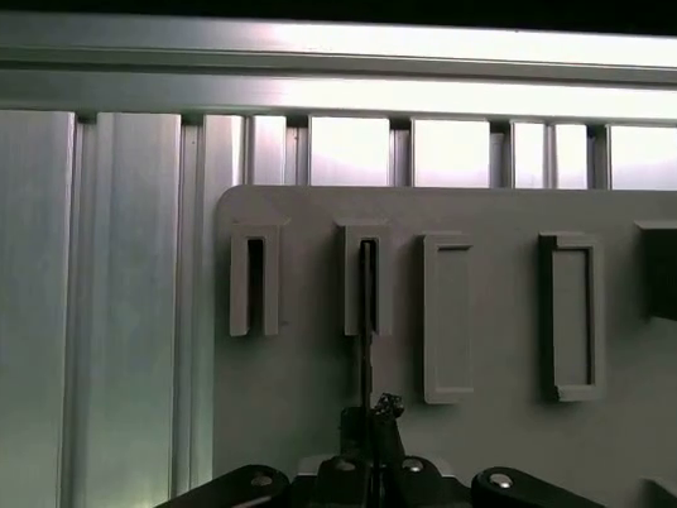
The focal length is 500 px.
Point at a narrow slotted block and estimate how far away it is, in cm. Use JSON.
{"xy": [446, 267], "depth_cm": 17.6}
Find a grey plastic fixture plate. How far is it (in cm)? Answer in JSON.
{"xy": [555, 344], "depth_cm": 17.7}
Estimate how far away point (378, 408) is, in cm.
15.8
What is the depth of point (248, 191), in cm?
18.3
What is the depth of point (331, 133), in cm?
19.0
